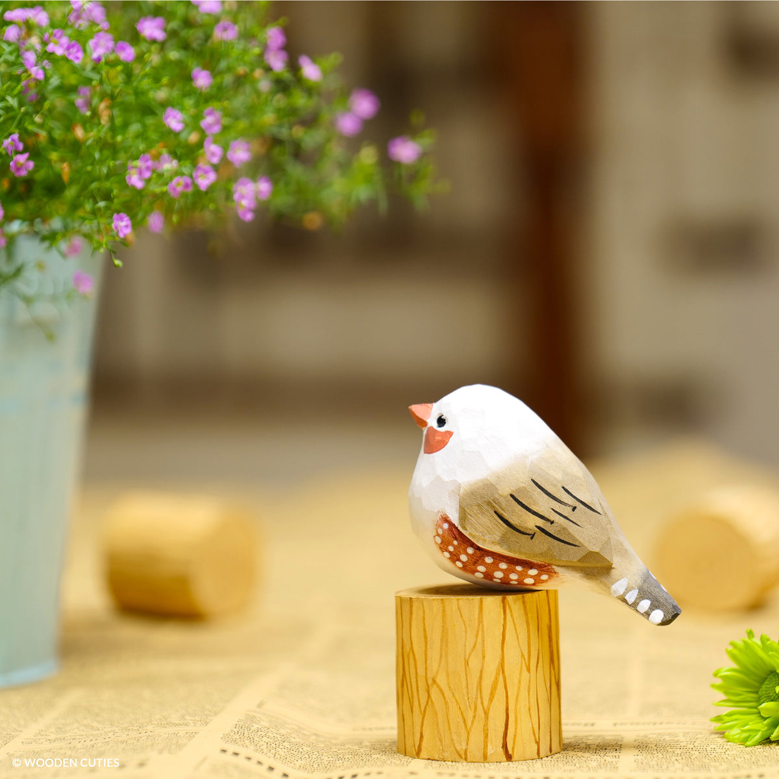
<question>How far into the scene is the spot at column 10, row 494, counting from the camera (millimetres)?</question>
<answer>431 mm</answer>
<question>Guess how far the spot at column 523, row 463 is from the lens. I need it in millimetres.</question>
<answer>353 mm</answer>
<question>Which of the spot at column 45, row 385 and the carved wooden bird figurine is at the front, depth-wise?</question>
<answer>the carved wooden bird figurine</answer>
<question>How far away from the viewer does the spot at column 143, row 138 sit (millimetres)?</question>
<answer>414 mm</answer>
